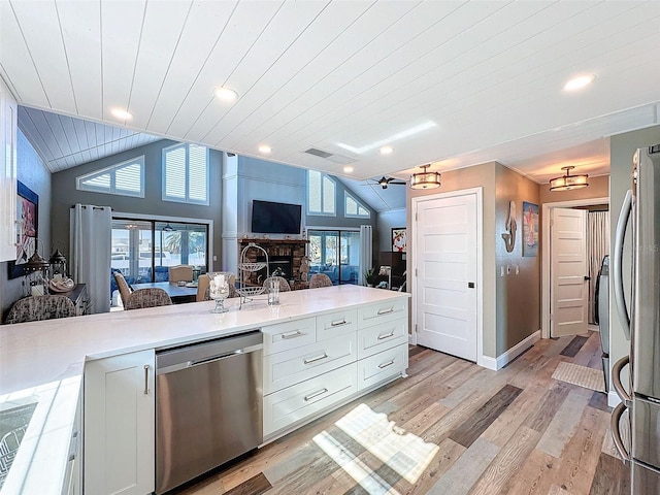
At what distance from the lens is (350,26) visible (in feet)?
4.20

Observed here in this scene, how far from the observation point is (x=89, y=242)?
5.57 meters

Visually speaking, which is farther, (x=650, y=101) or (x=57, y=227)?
(x=57, y=227)

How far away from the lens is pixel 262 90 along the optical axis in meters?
1.80

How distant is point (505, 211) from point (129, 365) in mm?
3916

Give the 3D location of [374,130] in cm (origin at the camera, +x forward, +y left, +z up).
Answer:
(242, -37, 95)

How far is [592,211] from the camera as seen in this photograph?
5324 millimetres

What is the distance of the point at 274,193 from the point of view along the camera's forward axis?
788 centimetres

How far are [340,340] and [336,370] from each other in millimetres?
247

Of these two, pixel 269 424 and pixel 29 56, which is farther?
pixel 269 424

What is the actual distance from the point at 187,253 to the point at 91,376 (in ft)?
20.4

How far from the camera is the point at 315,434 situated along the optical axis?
2.23 metres

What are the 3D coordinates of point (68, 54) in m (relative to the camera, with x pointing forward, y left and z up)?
(1.46, 1.28, 0.95)

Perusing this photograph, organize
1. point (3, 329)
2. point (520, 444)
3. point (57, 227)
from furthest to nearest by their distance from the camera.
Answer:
1. point (57, 227)
2. point (520, 444)
3. point (3, 329)

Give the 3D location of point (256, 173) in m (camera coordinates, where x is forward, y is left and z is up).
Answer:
(7.50, 1.86, 1.86)

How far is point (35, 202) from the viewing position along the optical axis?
3777 millimetres

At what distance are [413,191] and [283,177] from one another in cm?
463

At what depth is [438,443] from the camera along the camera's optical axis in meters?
2.13

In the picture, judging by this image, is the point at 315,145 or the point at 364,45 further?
the point at 315,145

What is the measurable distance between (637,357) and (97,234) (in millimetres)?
7263

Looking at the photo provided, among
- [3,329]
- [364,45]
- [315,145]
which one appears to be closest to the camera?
[364,45]

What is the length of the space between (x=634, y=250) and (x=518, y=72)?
1.06 metres

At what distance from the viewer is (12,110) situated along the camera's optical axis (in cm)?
185
